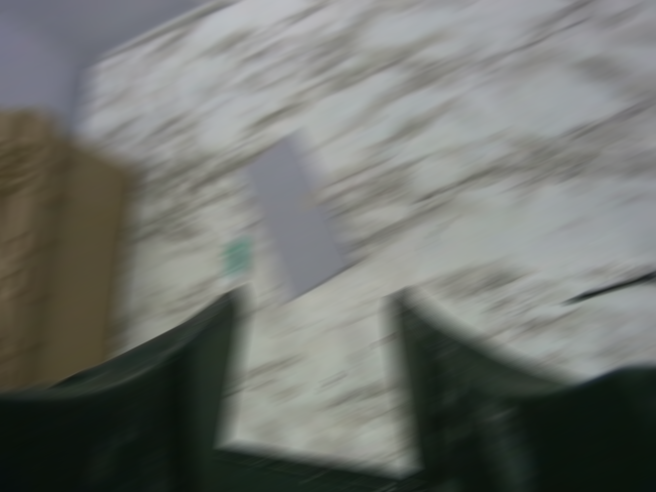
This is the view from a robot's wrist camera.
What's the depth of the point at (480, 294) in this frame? 42.9 centimeters
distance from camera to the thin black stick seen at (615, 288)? 37.5 centimeters
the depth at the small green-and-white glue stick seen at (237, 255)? 57.4 centimeters
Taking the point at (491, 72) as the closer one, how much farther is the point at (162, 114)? 25.4 centimeters
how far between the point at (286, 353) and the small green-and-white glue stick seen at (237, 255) 15.6 centimeters
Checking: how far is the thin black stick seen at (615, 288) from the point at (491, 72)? 27.4 centimeters
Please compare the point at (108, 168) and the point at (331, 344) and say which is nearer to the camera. The point at (331, 344)
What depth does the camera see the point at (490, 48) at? 47.4 centimeters
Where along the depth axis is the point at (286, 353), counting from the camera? 51.9 centimeters
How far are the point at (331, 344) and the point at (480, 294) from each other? 18.5 centimeters
